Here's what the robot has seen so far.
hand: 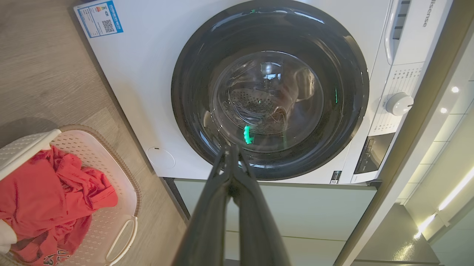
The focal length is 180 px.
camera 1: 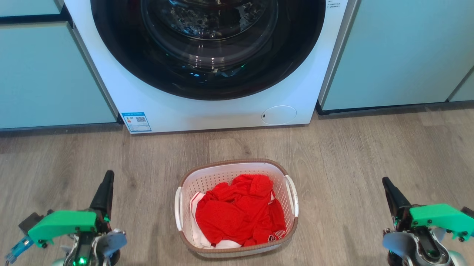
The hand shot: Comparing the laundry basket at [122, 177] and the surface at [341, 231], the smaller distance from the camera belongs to the laundry basket at [122, 177].
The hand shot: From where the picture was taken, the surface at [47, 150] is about 0.343 m away.
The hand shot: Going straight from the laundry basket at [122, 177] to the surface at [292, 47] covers 0.521 m.
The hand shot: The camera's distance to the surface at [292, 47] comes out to 0.386 m.
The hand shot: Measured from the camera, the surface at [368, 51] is 0.376 m away.
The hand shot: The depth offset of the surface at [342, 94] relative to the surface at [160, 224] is -0.367 m.
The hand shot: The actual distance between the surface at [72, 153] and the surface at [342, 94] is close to 0.628 m.
